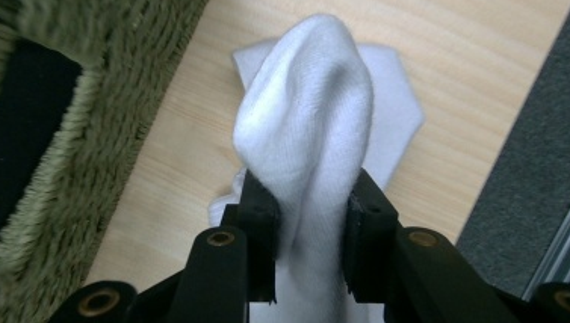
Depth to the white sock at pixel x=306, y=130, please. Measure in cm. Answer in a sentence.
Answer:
In this image, the depth of the white sock at pixel x=306, y=130 is roughly 7.2 cm.
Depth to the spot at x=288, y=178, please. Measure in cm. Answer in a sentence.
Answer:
In this image, the depth of the spot at x=288, y=178 is roughly 7.6 cm.
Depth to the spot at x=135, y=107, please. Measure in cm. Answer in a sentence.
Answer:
In this image, the depth of the spot at x=135, y=107 is roughly 15.4 cm.
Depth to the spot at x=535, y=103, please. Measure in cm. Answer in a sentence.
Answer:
In this image, the depth of the spot at x=535, y=103 is roughly 79.6 cm.
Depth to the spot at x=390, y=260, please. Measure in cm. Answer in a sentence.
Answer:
In this image, the depth of the spot at x=390, y=260 is roughly 7.2 cm.
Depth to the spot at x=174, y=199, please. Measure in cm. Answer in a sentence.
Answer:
In this image, the depth of the spot at x=174, y=199 is roughly 18.5 cm.
